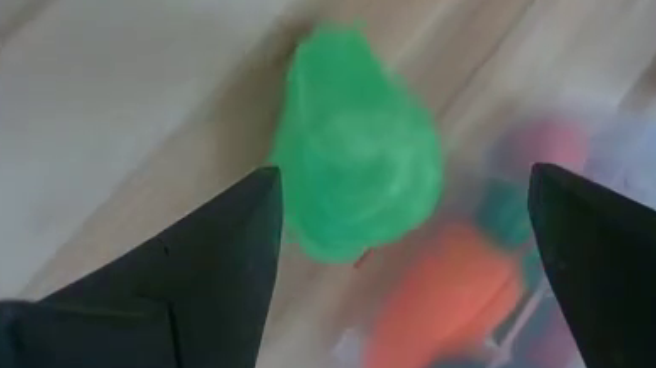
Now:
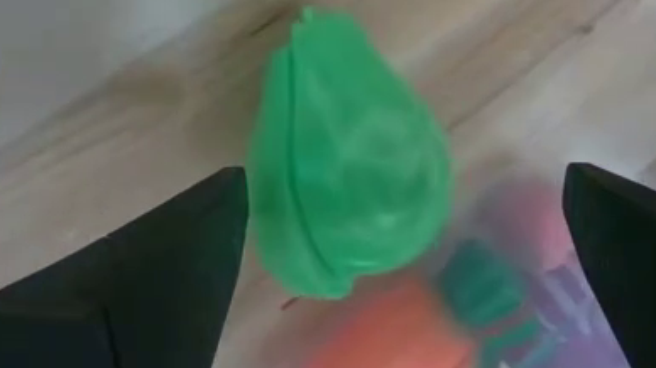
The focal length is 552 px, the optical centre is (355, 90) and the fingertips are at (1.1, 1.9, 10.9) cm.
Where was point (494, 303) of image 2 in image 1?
[525, 225]
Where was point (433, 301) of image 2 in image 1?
[476, 232]
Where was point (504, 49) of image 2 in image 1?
[490, 16]
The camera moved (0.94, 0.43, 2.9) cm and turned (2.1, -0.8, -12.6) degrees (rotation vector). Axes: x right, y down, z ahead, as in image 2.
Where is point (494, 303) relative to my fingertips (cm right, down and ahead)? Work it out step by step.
In image 1: (525, 225)
Lens distortion: small
With the camera's turn undone = (525, 225) rotated by (-2.1, 0.8, 12.6) degrees = (499, 282)
Disparity in y = 282 − 303 = -21 px
Pixels from centre = 282 − 90 = 192 px
Depth = (focal length × move down − pixels from centre × move ahead) / disparity = (552 × 0.43 − 192 × 2.9) / (-21) = (237.36 − 556.8) / (-21) = -319.44 / (-21) = 15.2 cm
Right of the camera = (x − centre x) × depth / focal length = (494 − 355) × 15.2 / 552 = 3.8 cm
Down from the camera = (y − centre y) × depth / focal length = (303 − 90) × 15.2 / 552 = 5.9 cm
Offset = (right, down, depth) − fingertips = (3.8, 5.9, 15.2) − (1.1, 1.9, 10.9) = (2.7, 4.0, 4.3) cm
Would the fingertips close on that exact spot? no
